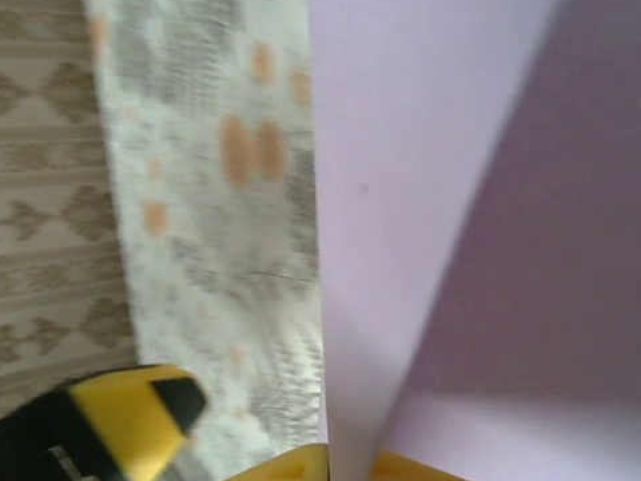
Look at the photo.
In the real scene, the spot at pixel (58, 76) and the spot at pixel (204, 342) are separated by 40 centimetres, point to point.
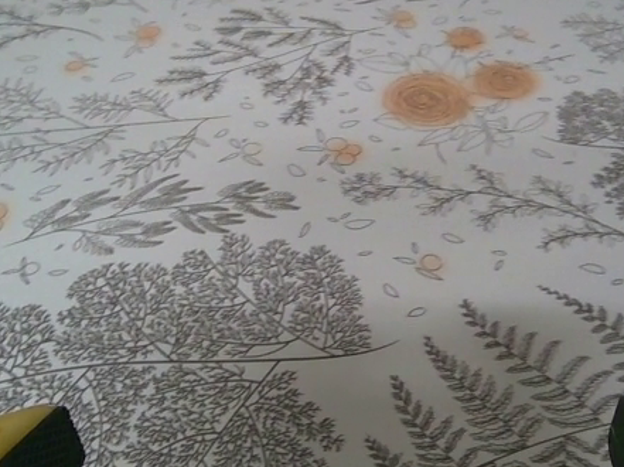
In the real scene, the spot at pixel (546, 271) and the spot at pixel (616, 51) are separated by 15 centimetres, point to point.
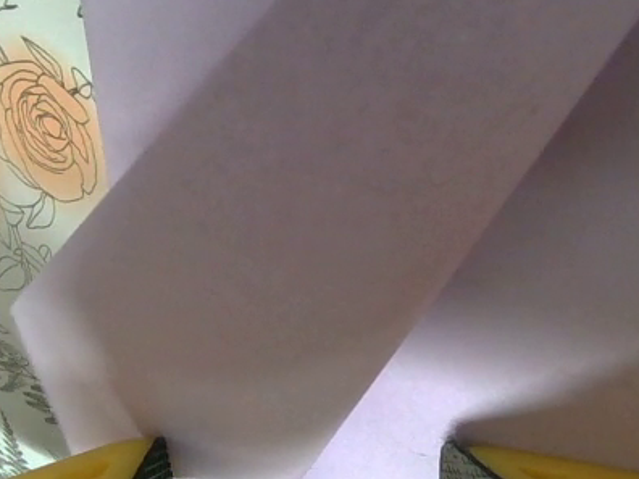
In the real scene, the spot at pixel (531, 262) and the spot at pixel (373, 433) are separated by 4 centimetres, point to point.
